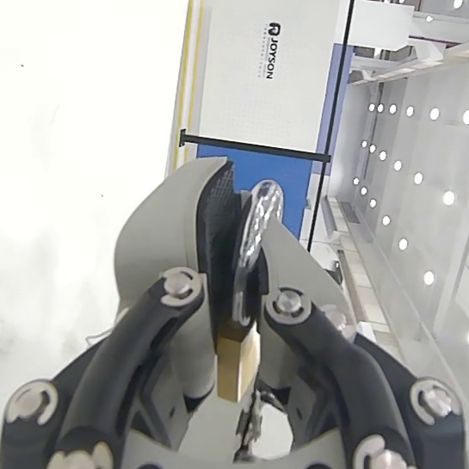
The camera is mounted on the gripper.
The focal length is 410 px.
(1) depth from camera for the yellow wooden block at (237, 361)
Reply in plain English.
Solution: It's 0.113 m away.
